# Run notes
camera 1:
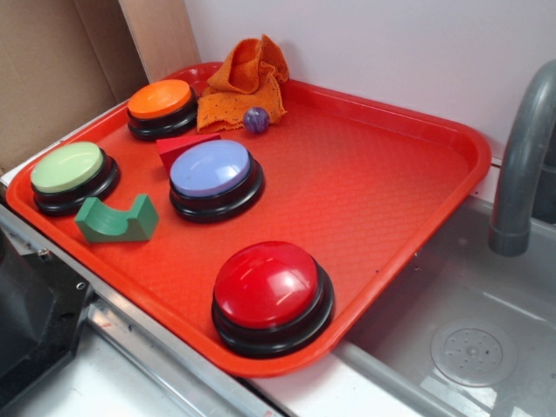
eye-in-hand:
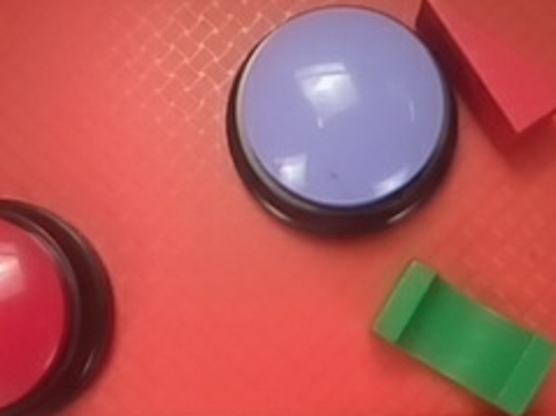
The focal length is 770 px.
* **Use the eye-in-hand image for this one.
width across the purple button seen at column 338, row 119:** 81 millimeters
